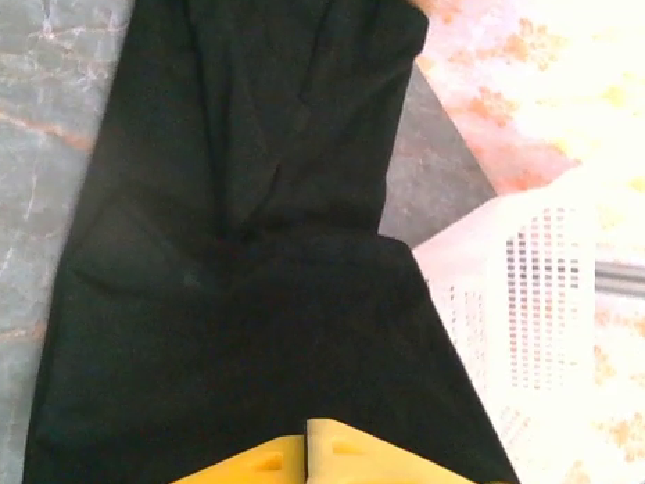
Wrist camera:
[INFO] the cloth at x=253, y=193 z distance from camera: 35.5 cm
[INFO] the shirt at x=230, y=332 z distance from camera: 32.7 cm
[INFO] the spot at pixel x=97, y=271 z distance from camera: 28.9 cm
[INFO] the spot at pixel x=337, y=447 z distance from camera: 8.3 cm
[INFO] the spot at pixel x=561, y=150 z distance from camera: 57.9 cm
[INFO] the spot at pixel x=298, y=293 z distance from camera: 35.3 cm
